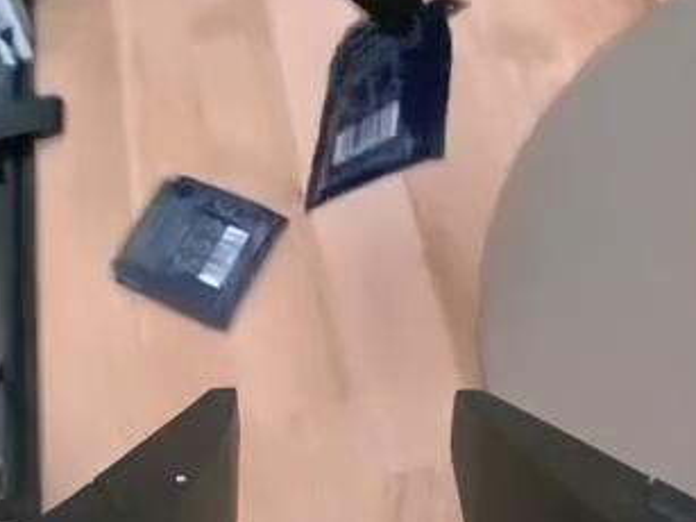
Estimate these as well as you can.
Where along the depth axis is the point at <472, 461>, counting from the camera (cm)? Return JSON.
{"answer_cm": 10.0}
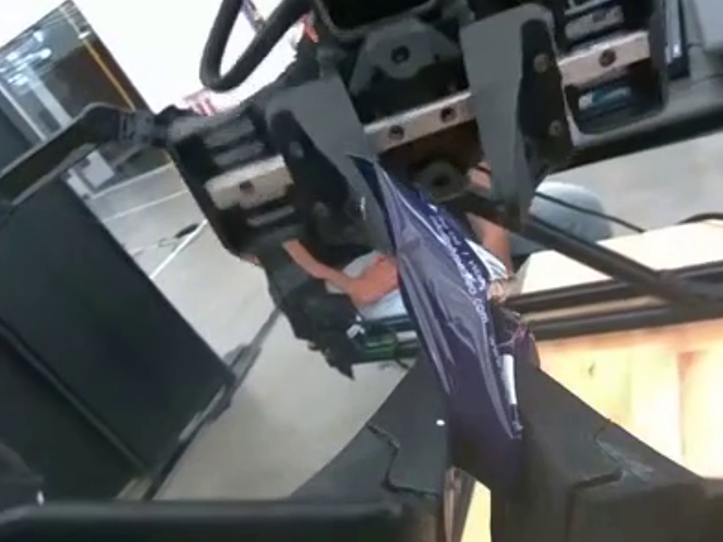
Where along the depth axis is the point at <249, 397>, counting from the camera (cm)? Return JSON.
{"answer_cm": 258.0}
